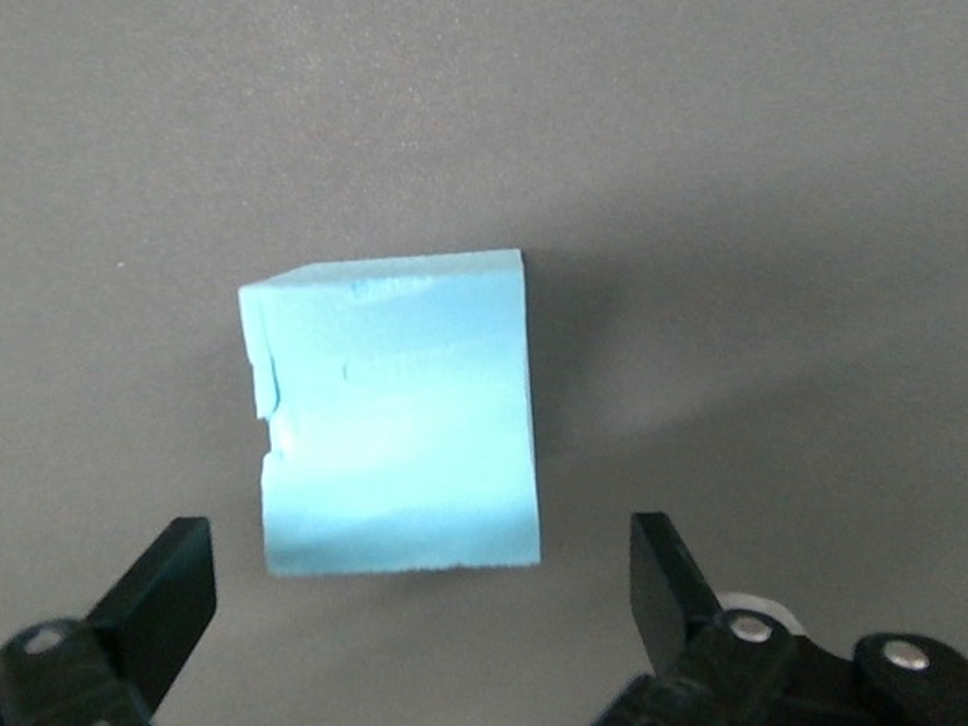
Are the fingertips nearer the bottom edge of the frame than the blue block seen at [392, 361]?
Yes.
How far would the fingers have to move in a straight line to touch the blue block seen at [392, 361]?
54 mm.
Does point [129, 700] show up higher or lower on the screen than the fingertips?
Lower.
